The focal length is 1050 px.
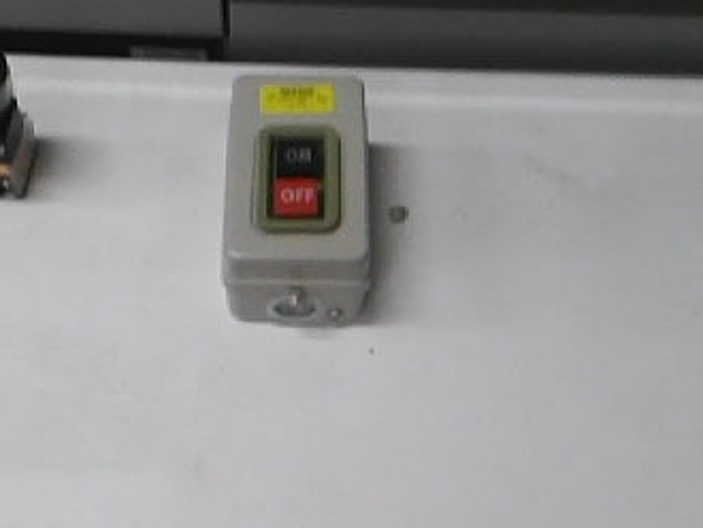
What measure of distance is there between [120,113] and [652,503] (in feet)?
0.963

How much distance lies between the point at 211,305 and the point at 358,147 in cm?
9.0

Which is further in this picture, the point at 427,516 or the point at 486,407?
the point at 486,407

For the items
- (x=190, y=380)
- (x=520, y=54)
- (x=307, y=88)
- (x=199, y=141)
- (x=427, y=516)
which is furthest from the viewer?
(x=520, y=54)

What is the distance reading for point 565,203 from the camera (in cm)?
49.1

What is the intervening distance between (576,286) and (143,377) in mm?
190

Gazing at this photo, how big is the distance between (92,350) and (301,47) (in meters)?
0.194

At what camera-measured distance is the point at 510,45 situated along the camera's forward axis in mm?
529

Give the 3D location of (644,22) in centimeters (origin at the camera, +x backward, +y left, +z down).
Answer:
(-51.8, -13.6, -11.2)

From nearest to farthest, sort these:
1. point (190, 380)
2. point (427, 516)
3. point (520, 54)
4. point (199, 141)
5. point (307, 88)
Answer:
point (427, 516), point (190, 380), point (307, 88), point (199, 141), point (520, 54)

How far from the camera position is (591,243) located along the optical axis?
47.8 centimetres

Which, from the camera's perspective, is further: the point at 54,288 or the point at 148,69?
the point at 148,69

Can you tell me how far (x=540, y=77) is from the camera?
0.535 meters

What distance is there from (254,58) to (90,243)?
0.139m

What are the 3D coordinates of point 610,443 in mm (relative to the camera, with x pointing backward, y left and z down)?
(-422, -102, 71)

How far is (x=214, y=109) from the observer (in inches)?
19.98

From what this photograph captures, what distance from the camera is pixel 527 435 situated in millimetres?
421

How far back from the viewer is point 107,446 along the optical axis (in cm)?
40.3

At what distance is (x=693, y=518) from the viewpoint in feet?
1.331

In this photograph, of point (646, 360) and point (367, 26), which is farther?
point (367, 26)

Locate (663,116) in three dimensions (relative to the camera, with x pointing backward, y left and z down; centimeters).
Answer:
(-52.5, -14.8, -7.0)

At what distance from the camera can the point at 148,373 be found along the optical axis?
0.423 m

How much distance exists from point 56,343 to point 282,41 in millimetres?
194
